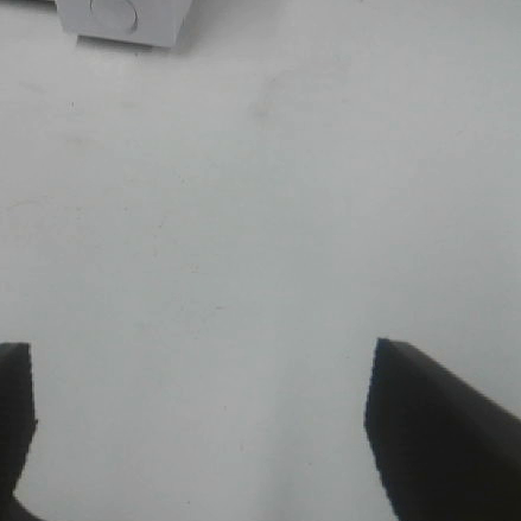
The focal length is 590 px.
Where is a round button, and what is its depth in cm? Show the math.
Pixel: (113, 11)
Opposite edges: (91, 11), (135, 11)
Apparent span = 135 - 91 = 44 px
Physical span ≈ 3.5 cm
Depth = focal length × physical span / apparent span = 590 × 3.5 / 44 = 46.9 cm
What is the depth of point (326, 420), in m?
0.348
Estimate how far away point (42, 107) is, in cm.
46.0
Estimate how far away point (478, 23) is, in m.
0.503
